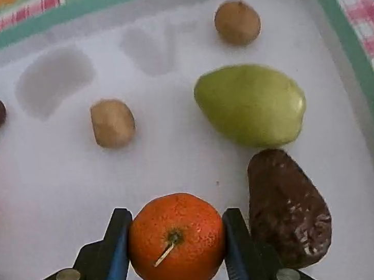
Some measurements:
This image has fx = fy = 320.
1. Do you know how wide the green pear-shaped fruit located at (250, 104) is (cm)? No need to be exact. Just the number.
5
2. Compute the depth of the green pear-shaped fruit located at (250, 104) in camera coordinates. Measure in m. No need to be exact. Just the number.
0.13
